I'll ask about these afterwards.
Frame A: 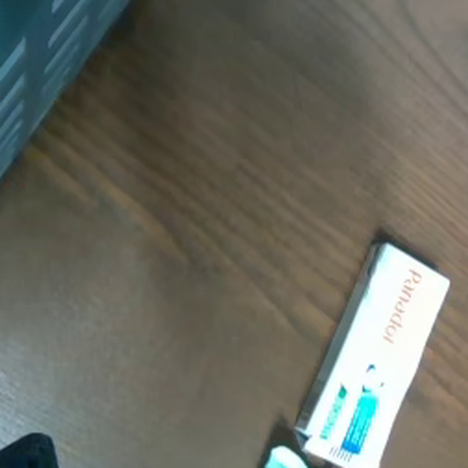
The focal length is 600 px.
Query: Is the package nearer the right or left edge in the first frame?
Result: right
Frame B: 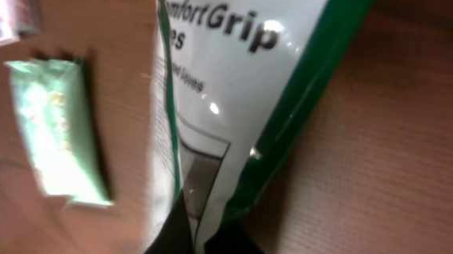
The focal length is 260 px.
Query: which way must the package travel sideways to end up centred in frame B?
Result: right
